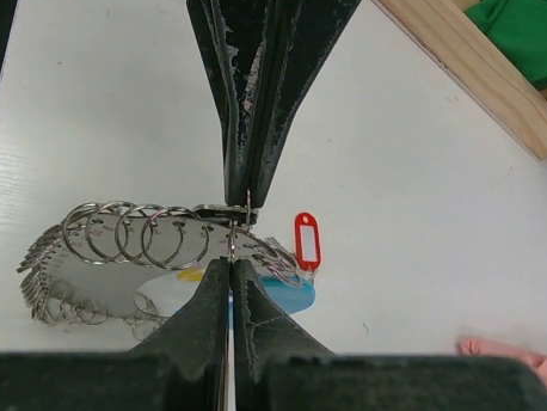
Please identify which of the surface at (145, 141) and the surface at (77, 344) is nearest the camera. Tell me briefly.

Closer: the surface at (77, 344)

Please identify which of the surface at (223, 253) and the surface at (251, 97) is nearest the camera. Tell me briefly.

Closer: the surface at (251, 97)

Please identify which of the surface at (481, 166) and the surface at (66, 110) is nearest the camera. Tell me briefly.

Closer: the surface at (66, 110)

what depth is the surface at (210, 287) at
(Unit: mm) Tell me briefly.

Roughly 114 millimeters from the viewpoint.

